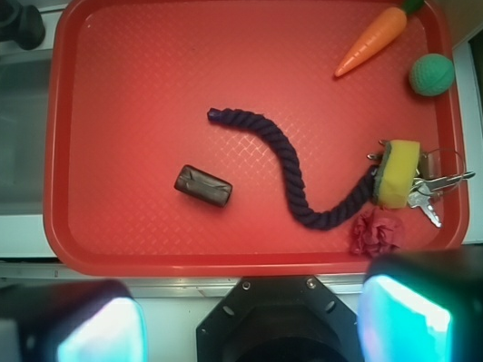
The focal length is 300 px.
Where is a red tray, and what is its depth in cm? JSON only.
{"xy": [162, 43], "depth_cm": 31.0}
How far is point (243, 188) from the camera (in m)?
0.301
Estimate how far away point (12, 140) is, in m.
0.311
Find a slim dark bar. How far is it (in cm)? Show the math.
Location: (203, 184)
Edges: (178, 175), (228, 197)
Size in pixels = √((228 − 178)² + (197 − 175)²) = 55 px
True size ≈ 5.1 cm
Distance = focal length × true size ÷ size in pixels = 300 × 5.1 ÷ 55 = 27.8 cm
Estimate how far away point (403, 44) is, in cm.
31.4
